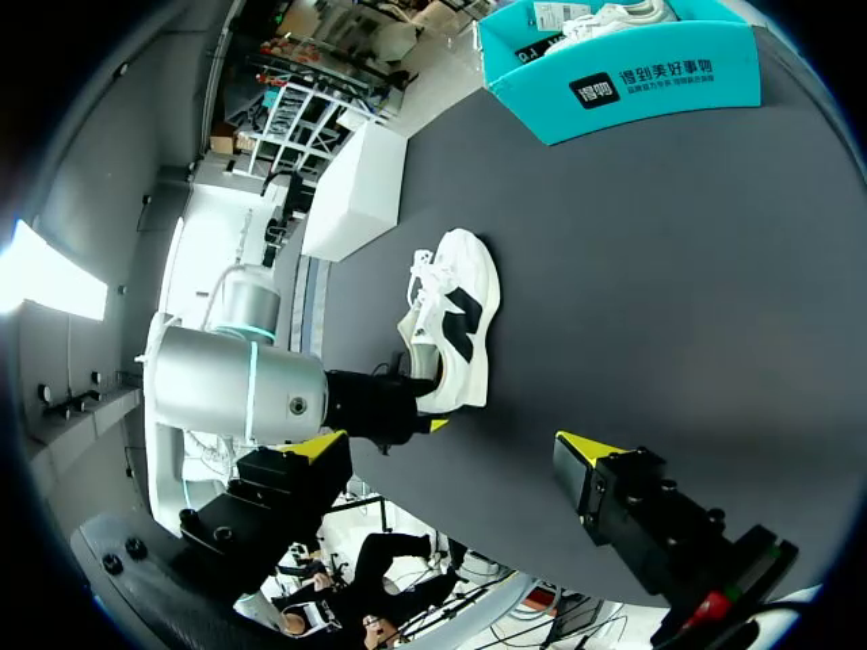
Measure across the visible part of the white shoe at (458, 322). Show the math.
Physical span ≈ 12.2 cm
Edges: (406, 316), (488, 327)
Span in pixels = √((488 − 406)² + (327 − 316)²) = 83 px
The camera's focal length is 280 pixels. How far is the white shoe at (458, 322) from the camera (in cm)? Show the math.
Depth = focal length × physical span / span in pixels = 280 × 12.2 / 83 = 41.2 cm
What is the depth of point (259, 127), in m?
2.415
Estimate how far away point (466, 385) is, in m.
0.395
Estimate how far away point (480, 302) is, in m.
0.408
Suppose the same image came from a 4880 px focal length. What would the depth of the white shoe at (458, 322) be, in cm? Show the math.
Depth = focal length × physical span / span in pixels = 4880 × 12.2 / 83 = 717.3 cm
